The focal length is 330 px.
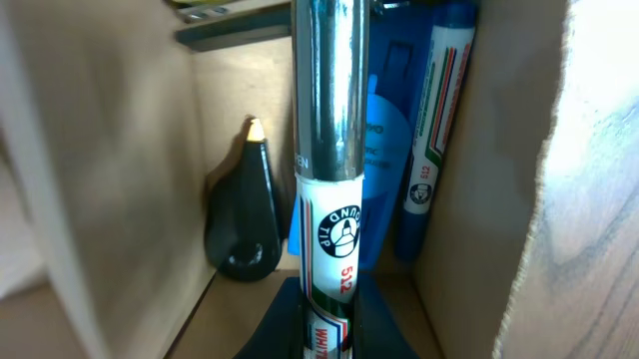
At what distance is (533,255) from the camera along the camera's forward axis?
209 mm

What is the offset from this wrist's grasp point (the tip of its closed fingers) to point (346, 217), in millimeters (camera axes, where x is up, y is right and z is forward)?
(25, 7, -21)

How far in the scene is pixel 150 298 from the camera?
0.14 m

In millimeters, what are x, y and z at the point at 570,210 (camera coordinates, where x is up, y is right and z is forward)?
(-19, 154, 199)

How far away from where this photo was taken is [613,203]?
0.645 feet

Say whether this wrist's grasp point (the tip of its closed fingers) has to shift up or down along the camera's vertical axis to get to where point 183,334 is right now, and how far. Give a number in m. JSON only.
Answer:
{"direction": "down", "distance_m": 0.045}

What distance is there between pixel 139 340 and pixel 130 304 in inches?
0.72

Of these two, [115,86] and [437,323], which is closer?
[115,86]

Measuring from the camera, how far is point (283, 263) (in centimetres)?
21.4

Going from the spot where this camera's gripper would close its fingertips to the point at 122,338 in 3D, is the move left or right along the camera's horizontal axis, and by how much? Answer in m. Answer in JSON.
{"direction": "left", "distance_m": 0.074}

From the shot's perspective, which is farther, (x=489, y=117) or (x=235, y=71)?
(x=235, y=71)

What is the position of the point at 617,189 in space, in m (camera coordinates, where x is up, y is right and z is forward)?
(-0.006, 0.178, 0.193)

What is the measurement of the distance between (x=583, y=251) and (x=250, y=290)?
0.21 m

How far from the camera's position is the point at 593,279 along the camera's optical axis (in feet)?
0.70

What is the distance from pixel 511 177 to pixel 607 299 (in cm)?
19.7

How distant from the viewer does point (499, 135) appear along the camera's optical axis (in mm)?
108

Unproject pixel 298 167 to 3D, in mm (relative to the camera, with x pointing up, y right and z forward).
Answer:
(3, -5, 73)

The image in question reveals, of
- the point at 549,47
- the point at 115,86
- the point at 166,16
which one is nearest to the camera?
the point at 549,47

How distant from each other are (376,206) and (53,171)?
0.13 metres

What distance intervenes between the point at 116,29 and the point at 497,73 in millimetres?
133

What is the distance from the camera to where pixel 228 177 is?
0.19 metres

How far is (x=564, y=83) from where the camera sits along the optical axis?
80 mm

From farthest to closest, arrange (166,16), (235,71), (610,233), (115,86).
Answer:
(610,233) > (235,71) > (166,16) > (115,86)

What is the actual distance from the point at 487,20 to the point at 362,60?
0.08 meters

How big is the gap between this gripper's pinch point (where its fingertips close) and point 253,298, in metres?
0.11

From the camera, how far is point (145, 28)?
0.13m

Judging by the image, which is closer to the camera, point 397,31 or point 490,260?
point 490,260
